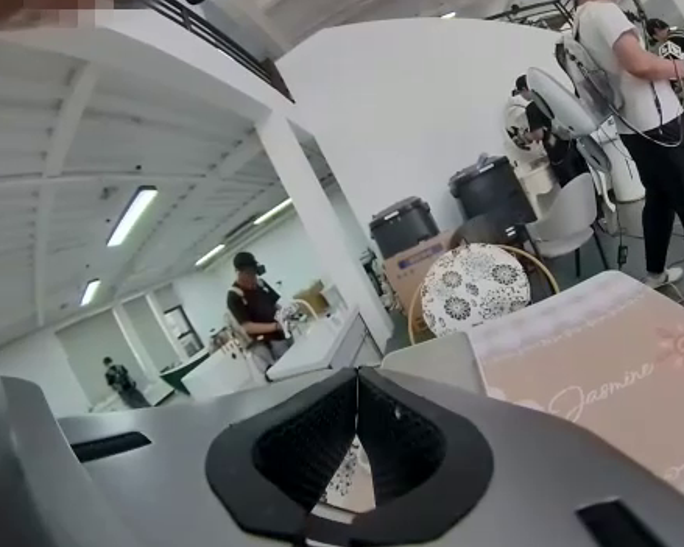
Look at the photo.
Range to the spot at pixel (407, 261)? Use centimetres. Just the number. 182.8
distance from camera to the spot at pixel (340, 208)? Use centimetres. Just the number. 433.0
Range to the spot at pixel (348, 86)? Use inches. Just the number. 93.0
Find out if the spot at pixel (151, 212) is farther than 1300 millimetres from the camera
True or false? True
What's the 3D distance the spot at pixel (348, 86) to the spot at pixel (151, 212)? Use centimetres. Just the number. 303.5
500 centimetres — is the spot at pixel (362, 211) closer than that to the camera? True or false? True
